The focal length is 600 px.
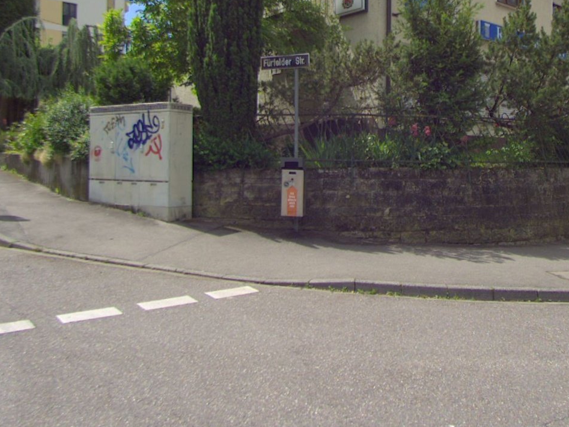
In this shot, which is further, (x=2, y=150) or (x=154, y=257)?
(x=2, y=150)

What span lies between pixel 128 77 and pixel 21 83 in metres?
10.9

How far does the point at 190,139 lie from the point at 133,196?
1447mm

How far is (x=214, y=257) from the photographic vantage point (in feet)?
25.2

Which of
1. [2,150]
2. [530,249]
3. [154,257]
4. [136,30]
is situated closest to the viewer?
[154,257]

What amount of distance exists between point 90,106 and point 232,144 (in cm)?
343

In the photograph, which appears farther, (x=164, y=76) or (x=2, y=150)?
(x=2, y=150)

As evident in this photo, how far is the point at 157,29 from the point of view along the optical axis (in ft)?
43.3

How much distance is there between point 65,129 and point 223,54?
12.0 feet

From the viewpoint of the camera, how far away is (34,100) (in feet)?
76.7

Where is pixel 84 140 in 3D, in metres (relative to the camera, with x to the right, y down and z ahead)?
(-3.64, -1.31, 11.33)

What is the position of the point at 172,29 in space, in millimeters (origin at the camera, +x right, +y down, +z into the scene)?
(-2283, -3656, 12383)

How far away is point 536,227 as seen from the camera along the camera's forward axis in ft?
33.0

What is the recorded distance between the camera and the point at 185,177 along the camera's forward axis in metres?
9.71

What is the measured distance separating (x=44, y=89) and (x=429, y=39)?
49.5 ft

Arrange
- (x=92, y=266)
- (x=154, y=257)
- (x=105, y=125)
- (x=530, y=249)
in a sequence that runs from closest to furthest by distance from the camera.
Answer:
1. (x=92, y=266)
2. (x=154, y=257)
3. (x=530, y=249)
4. (x=105, y=125)

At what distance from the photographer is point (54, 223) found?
29.7 ft

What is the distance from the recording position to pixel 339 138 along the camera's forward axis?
10.6 meters

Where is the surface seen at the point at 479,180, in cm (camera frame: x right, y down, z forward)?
(328, -53, 977)

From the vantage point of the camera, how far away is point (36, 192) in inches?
455

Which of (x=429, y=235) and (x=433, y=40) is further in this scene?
(x=433, y=40)

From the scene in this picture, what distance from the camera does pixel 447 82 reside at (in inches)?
386

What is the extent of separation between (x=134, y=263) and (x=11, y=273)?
1.29 meters
